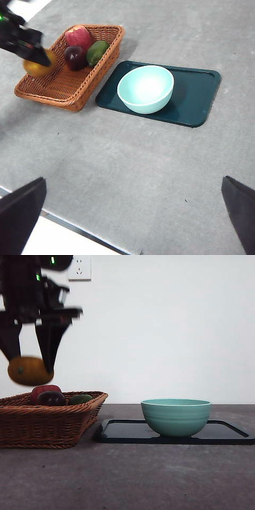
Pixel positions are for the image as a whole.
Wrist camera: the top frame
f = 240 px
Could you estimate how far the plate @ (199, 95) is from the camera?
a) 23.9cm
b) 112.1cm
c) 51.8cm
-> c
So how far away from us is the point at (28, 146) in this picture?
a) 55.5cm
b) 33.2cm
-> a
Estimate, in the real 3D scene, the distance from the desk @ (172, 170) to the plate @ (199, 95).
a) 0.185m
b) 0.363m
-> a
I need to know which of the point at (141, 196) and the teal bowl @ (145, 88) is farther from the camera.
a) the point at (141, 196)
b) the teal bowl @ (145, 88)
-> b
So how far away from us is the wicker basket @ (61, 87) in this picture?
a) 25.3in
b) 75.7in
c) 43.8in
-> a
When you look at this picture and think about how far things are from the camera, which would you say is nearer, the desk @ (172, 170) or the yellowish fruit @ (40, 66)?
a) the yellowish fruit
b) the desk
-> b
